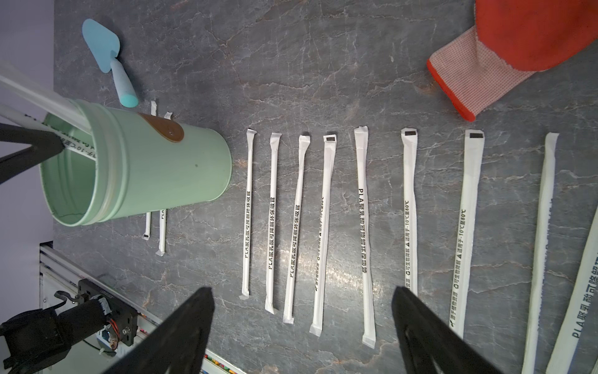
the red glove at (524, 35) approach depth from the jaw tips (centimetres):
14.6
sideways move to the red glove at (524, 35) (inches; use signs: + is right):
7.3
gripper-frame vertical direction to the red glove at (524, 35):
up
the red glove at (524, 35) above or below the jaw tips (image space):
above
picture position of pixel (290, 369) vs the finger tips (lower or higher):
lower
